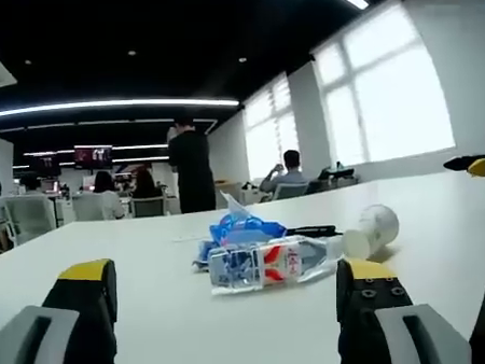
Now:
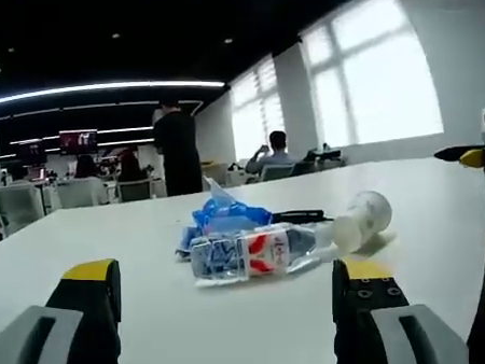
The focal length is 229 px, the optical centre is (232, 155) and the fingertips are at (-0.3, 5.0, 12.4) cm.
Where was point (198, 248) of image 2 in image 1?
[216, 257]
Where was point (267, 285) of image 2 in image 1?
[281, 294]
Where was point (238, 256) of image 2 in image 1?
[254, 266]
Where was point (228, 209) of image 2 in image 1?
[244, 223]
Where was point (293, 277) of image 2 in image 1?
[305, 286]
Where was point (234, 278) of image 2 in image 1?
[249, 286]
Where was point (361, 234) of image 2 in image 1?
[369, 245]
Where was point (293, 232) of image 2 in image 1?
[306, 243]
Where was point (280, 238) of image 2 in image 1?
[294, 249]
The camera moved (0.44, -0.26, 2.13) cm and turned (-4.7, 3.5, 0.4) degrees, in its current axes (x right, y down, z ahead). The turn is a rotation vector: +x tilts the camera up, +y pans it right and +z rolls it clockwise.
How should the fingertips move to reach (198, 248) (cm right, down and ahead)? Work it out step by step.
In image 1: (216, 257)
Lens distortion: too large to triangulate
Depth ≈ 24.8 cm
Right of the camera ≈ -3.9 cm
Down from the camera ≈ 10.7 cm
From the fingertips = (right, down, depth) - fingertips = (-3.9, 10.7, 24.8) - (-0.3, 5.0, 12.4) = (-3.6, 5.7, 12.4) cm
Between the fingers? no
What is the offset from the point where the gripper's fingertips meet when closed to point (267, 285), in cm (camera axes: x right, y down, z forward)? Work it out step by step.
In image 1: (281, 294)
Lens distortion: too large to triangulate
Depth ≈ 22.2 cm
Right of the camera ≈ 4.0 cm
Down from the camera ≈ 14.4 cm
From the fingertips = (right, down, depth) - fingertips = (4.0, 14.4, 22.2) - (-0.3, 5.0, 12.4) = (4.3, 9.4, 9.8) cm
Between the fingers? no
